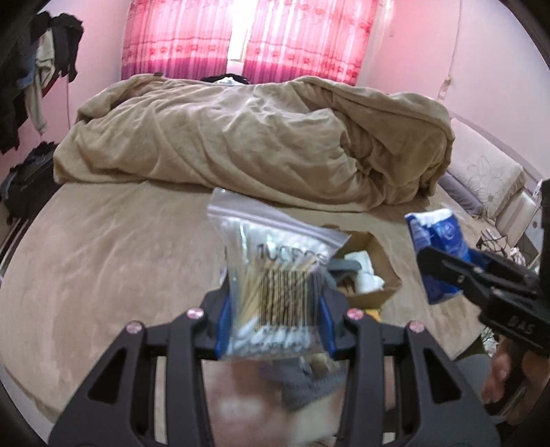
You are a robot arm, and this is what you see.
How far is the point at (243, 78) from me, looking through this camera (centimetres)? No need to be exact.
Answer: 108 centimetres.
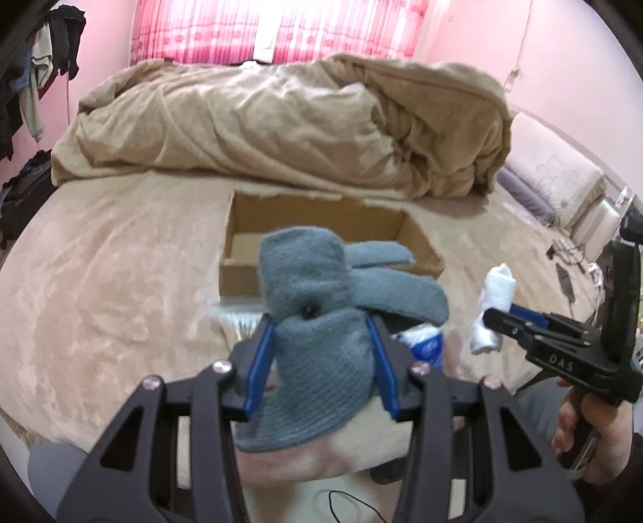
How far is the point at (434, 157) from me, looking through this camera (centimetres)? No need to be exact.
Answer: 49 centimetres.
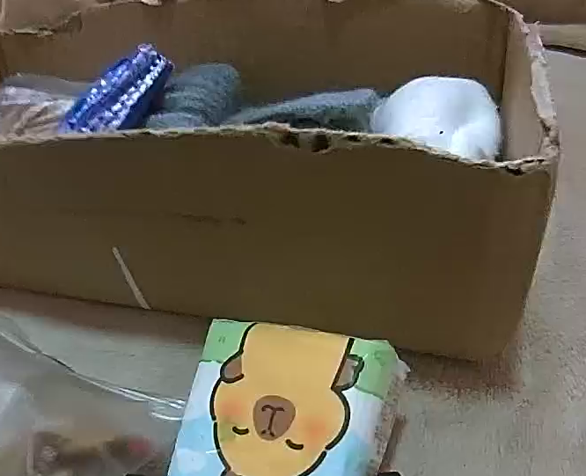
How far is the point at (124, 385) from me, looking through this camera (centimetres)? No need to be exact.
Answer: 15 centimetres.
